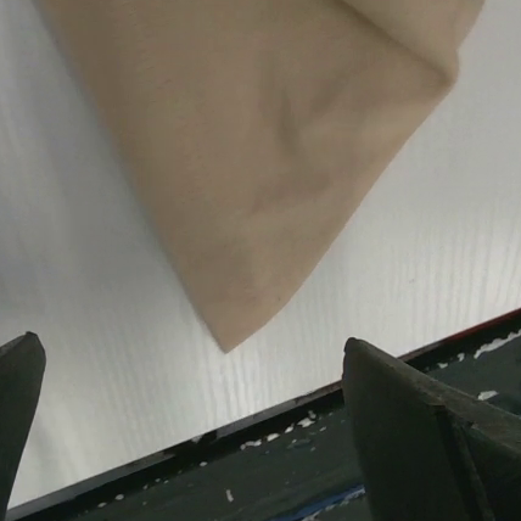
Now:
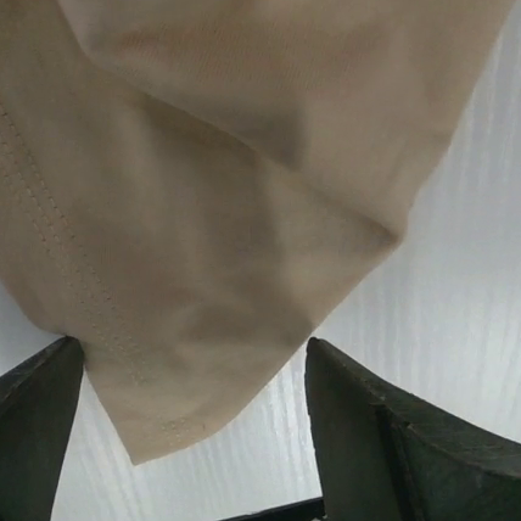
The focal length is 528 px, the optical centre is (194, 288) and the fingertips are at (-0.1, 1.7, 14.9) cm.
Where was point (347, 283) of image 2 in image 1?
[401, 135]
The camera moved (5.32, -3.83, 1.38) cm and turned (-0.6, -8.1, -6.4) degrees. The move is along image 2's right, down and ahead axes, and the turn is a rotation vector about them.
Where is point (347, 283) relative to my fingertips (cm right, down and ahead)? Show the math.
Match in image 1: (401, 135)
Lens distortion: small
Without the rotation = (401, 135) rotated by (0.6, 8.1, 6.4) degrees = (511, 148)
Parallax in x = 511 - 347 = 164 px
Pixels from centre = 511 - 194 = 317 px
Depth = (focal length * move right - pixels from centre * move ahead) / parallax = (528 * 5.32 - 317 * 1.38) / 164 = (2808.96 - 437.46) / 164 = 2371.5 / 164 = 14.5 cm
Right of the camera = (x - centre x) * depth / focal length = (347 - 194) * 14.5 / 528 = 4.2 cm
Down from the camera = (y - centre y) * depth / focal length = (283 - 288) * 14.5 / 528 = -0.1 cm
Offset = (right, down, depth) - fingertips = (4.2, -0.1, 14.5) - (-0.1, 1.7, 14.9) = (4.3, -1.8, -0.4) cm
Would closing now pinch that exact spot? maybe
